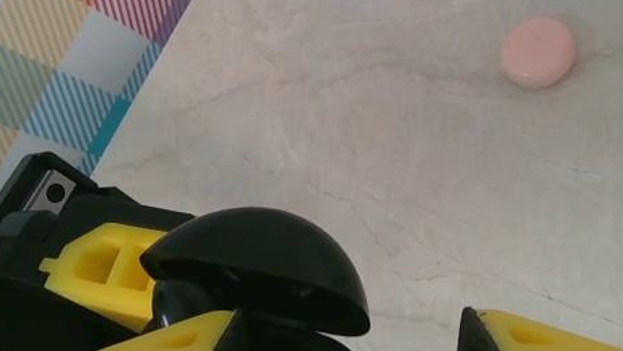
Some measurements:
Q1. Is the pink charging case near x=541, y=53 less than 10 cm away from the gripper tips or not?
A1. no

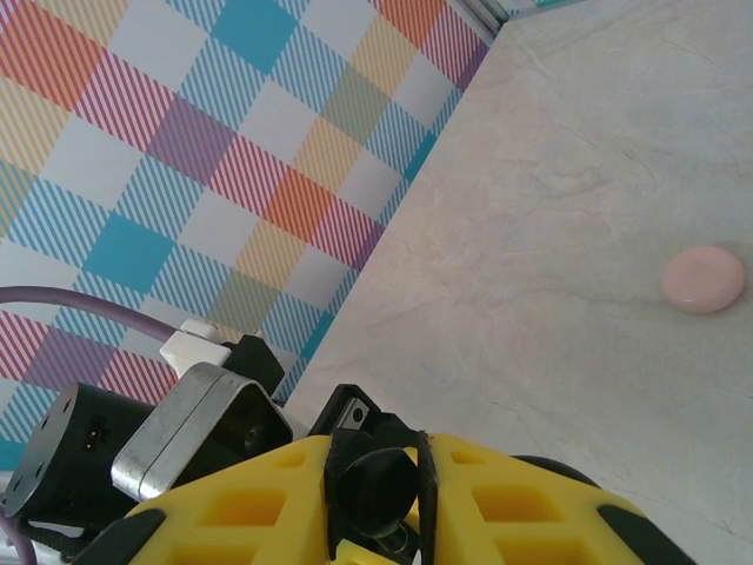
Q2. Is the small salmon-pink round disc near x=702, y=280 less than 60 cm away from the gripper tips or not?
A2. yes

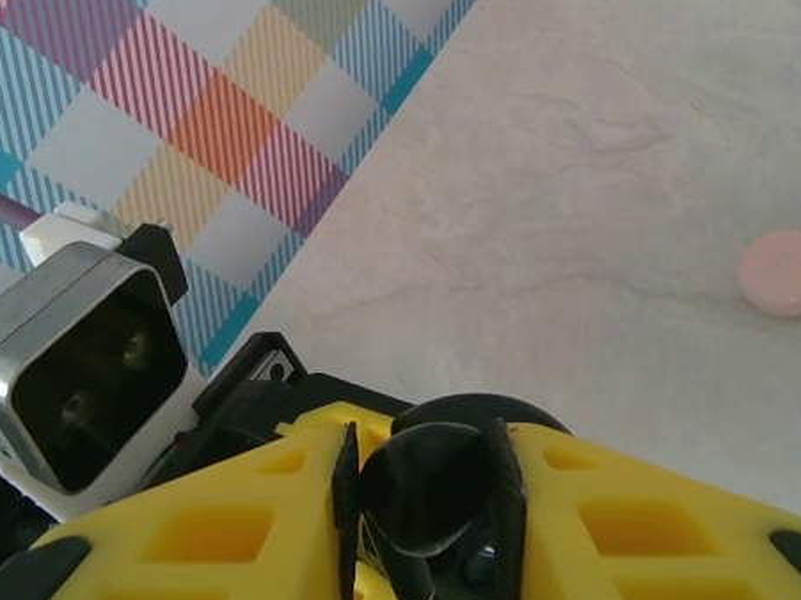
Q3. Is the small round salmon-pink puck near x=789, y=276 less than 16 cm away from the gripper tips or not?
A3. no

